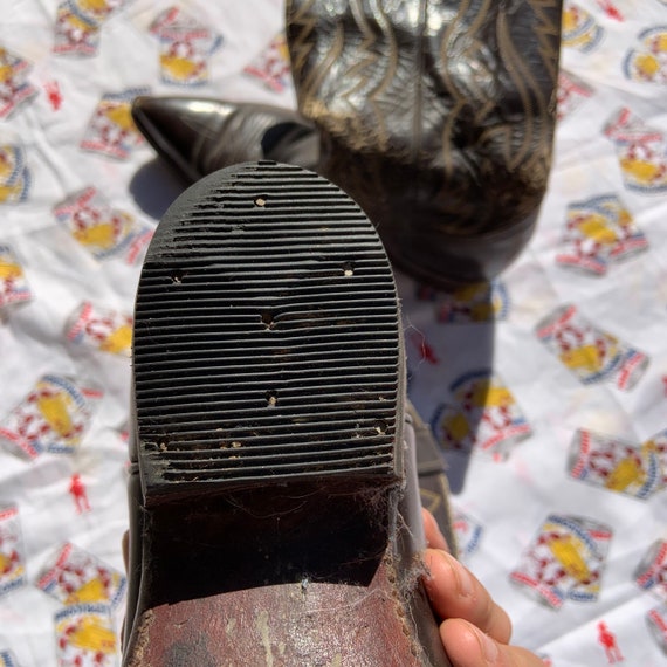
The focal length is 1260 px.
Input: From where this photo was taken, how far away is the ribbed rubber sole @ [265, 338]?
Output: 11.8 inches
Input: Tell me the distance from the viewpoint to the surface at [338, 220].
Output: 12.3 inches
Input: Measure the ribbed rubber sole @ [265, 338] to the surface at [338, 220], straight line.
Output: 1.4 inches
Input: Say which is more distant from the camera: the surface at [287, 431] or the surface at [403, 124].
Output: the surface at [403, 124]
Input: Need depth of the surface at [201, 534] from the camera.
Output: 12.0 inches
